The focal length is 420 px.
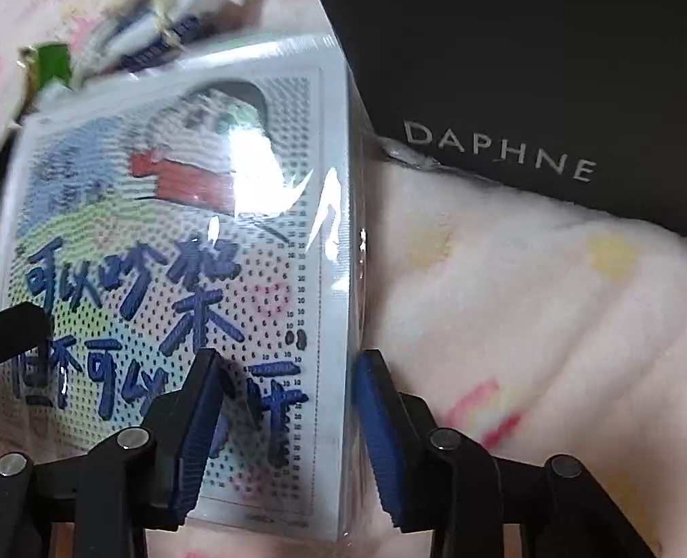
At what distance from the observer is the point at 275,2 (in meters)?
0.20

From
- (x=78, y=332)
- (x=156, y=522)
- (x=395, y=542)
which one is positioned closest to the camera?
(x=156, y=522)

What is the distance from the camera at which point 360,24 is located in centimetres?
10.0

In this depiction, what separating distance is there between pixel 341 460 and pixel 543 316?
7.5 centimetres

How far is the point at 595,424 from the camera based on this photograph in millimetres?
106

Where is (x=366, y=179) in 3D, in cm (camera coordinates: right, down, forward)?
(0.9, -3.7, 15.6)

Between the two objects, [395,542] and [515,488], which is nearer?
[515,488]

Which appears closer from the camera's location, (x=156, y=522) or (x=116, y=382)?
(x=156, y=522)

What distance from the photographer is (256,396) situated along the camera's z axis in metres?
0.12

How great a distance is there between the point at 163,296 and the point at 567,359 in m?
0.13

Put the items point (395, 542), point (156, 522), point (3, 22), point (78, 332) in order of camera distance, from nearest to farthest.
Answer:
point (156, 522)
point (395, 542)
point (78, 332)
point (3, 22)

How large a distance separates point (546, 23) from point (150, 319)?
0.14 meters

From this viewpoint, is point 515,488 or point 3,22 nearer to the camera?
point 515,488

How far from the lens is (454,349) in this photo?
0.417ft

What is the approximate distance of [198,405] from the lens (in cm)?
9.0

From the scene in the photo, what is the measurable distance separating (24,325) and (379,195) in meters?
0.15

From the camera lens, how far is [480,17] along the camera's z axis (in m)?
0.08

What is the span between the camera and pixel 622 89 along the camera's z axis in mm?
83

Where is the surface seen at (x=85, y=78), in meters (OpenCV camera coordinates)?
(-0.167, -0.132, 0.213)

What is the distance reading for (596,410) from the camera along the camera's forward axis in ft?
0.35

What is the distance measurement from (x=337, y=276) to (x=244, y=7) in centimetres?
18.8

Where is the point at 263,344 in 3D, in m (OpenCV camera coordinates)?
(-0.023, 0.019, 0.121)

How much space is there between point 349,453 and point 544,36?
0.12 m
